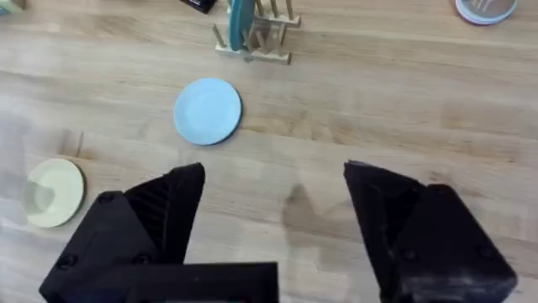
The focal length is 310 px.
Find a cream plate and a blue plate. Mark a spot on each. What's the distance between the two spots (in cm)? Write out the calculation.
Cream plate: pixel (54, 192), depth ≈ 52.3 cm
Blue plate: pixel (208, 110), depth ≈ 50.5 cm
Difference in the image plane ≈ 29.9 cm
Depth difference = 52.3 - 50.5 = 1.8 cm
Straight-line distance = sqrt(difference in the image plane^2 + depth difference^2) = sqrt(29.9^2 + 1.8^2) = 30.0 cm
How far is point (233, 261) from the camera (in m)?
0.453
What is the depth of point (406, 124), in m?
0.454
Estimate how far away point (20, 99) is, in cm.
57.7
